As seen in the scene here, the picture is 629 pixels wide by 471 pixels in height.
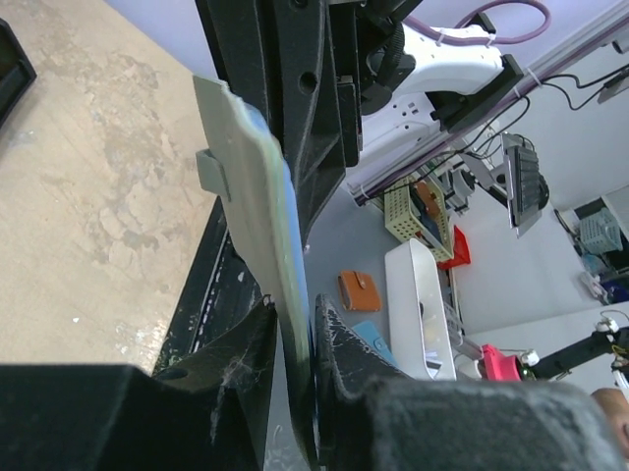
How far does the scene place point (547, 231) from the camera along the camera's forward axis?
281.3 centimetres

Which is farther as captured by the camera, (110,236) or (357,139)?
(110,236)

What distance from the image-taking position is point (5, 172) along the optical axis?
0.414 meters

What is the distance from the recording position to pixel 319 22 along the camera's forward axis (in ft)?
0.532

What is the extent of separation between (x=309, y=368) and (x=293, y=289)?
0.95 inches

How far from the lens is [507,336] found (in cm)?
256.7

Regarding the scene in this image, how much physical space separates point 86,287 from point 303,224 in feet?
1.159

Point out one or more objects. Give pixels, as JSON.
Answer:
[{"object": "teal-green cover", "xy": [251, 185]}]

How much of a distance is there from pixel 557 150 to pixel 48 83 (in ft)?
9.232

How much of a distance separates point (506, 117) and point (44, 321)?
0.869 metres

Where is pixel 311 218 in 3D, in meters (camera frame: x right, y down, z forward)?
(-0.004, -0.010, 0.195)

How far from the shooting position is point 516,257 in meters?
2.905

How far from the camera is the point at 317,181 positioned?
0.210 metres

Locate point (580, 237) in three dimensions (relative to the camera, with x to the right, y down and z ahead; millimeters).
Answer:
(1889, -6, 2739)

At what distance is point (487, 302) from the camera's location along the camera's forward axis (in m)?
2.905

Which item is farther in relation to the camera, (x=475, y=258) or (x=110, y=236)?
(x=475, y=258)

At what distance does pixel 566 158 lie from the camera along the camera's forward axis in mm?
2550

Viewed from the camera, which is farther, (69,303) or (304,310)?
(69,303)
